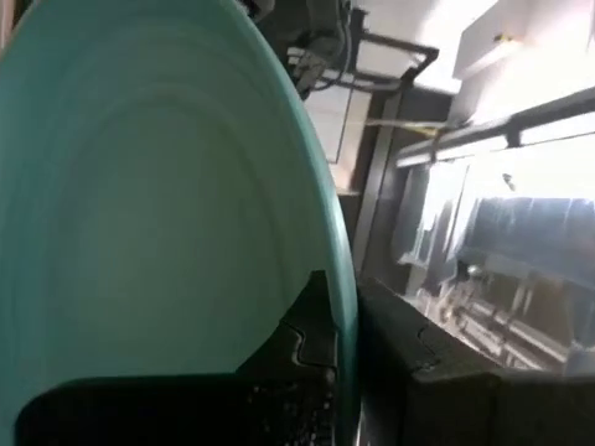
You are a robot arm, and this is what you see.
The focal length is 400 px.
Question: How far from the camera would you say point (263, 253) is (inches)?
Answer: 5.5 in

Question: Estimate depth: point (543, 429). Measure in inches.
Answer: 1.4 in

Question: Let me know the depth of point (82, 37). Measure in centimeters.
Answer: 16.3 cm

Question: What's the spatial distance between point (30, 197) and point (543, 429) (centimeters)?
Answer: 21.5 cm

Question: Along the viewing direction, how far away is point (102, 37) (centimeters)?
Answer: 16.1 cm

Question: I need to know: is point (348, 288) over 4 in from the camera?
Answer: no

